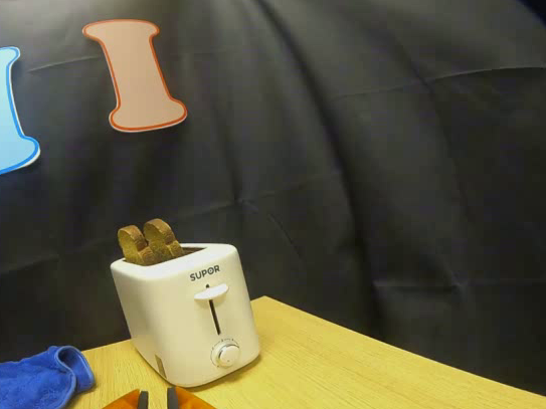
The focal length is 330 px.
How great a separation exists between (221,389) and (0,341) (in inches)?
15.19

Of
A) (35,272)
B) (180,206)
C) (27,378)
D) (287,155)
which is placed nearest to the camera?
(27,378)

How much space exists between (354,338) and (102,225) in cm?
42.8

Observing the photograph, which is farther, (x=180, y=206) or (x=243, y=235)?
(x=243, y=235)

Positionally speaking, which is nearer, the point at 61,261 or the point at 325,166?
the point at 61,261

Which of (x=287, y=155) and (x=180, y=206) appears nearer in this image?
(x=180, y=206)

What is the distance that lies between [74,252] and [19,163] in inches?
7.80

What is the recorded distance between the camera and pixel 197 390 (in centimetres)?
28.1

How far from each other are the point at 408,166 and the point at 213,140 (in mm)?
381

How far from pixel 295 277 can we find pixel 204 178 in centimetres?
27.8

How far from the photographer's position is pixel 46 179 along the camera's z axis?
1.379 ft

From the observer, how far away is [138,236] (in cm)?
36.3

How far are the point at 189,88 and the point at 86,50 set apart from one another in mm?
236

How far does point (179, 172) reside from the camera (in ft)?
1.917

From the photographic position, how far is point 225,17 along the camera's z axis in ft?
2.240

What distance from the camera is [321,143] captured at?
585 mm

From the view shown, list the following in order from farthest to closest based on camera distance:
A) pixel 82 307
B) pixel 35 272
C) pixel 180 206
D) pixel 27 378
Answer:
pixel 180 206
pixel 82 307
pixel 35 272
pixel 27 378

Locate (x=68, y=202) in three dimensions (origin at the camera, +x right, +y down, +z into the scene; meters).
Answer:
(-0.323, -0.013, 0.439)

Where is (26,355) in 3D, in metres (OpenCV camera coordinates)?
(-0.385, 0.279, 0.350)

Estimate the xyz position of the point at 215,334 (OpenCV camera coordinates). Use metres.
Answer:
(-0.052, 0.148, 0.297)

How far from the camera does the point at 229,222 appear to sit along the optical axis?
2.063 feet

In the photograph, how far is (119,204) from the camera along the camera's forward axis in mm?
498

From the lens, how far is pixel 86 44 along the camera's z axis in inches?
20.24
